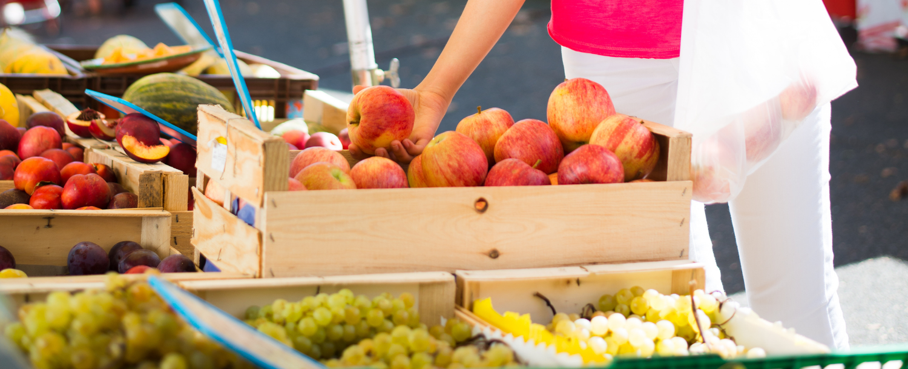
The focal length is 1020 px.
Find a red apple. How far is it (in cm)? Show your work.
Location: (577, 111)
Edges: (561, 143), (593, 82)
Span in pixels = √((593 - 561)² + (143 - 82)²) = 69 px
Physical span ≈ 9.1 cm
Depth = focal length · physical span / span in pixels = 1020 · 9.1 / 69 = 134.5 cm
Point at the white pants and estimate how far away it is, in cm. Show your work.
Location: (757, 211)
Edges: (564, 47), (847, 347)
Span in pixels = √((847 - 564)² + (347 - 47)²) = 412 px
Physical span ≈ 58.2 cm
Depth = focal length · physical span / span in pixels = 1020 · 58.2 / 412 = 144.1 cm
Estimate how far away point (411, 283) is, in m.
1.130
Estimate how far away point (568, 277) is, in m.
1.178
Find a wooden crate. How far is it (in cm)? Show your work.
Location: (428, 214)
Edges: (196, 211), (686, 225)
Span in pixels = √((686 - 196)² + (225 - 211)²) = 490 px
Physical span ≈ 56.2 cm
Depth = focal length · physical span / span in pixels = 1020 · 56.2 / 490 = 117.0 cm
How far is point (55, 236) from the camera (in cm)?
139.3
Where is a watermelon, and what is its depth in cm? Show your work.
Location: (174, 98)
Edges: (126, 91), (232, 106)
Span in pixels = √((232 - 126)² + (106 - 91)²) = 107 px
Physical span ≈ 18.7 cm
Depth = focal length · physical span / span in pixels = 1020 · 18.7 / 107 = 178.3 cm
